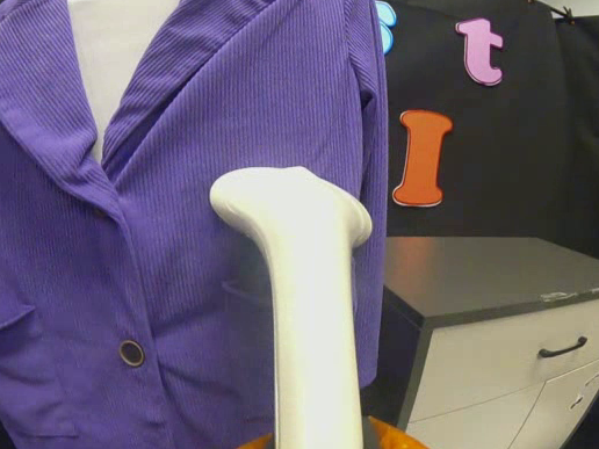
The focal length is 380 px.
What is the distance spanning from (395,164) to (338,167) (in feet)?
2.70

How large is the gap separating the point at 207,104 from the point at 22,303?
9.28 inches

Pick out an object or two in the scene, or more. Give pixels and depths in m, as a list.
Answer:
- steamer [310,359]: 0.115 m
- jacket [129,196]: 0.261 m

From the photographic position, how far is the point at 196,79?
264mm

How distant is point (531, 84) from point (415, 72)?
517 mm

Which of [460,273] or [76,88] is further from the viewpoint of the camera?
[460,273]

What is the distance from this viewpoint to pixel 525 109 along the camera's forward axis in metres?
1.15

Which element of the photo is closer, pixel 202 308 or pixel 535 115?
pixel 202 308

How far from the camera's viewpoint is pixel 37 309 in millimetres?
252

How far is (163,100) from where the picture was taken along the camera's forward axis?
0.853ft

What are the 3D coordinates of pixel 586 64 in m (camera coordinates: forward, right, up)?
(1.091, 1.137, 0.835)

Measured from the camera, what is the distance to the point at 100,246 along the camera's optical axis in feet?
0.84

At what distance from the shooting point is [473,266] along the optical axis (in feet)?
1.72

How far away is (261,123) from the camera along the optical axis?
0.28 meters

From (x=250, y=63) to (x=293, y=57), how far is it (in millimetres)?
35

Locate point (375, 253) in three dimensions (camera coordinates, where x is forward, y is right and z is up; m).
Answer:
(0.366, 0.074, -0.032)

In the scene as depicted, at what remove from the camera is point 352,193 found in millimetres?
307
